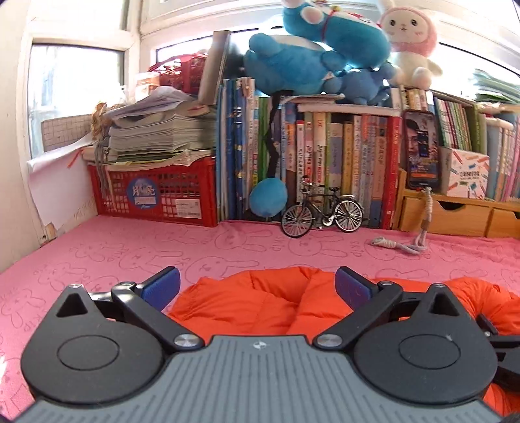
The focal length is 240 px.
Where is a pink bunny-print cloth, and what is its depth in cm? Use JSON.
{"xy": [107, 252], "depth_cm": 37.9}
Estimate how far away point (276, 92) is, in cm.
41.9
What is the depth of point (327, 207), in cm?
46.9
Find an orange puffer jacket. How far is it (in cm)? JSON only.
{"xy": [214, 312], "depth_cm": 18.0}
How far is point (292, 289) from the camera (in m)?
0.233
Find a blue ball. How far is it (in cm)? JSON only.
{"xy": [268, 198], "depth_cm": 43.4}
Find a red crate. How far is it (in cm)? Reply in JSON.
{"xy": [165, 193], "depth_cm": 49.3}
